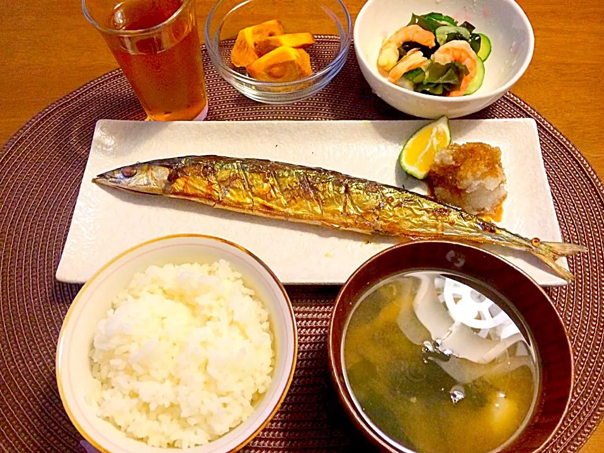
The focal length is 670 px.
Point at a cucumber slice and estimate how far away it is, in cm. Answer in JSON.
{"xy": [477, 78], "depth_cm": 45.5}
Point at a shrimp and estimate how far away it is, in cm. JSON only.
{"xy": [459, 57], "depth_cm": 44.3}
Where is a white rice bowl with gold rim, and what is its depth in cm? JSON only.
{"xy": [181, 355], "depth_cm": 32.2}
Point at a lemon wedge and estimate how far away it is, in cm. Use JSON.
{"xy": [424, 147], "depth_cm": 42.7}
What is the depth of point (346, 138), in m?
0.438
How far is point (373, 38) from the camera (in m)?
0.474
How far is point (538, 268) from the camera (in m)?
0.389
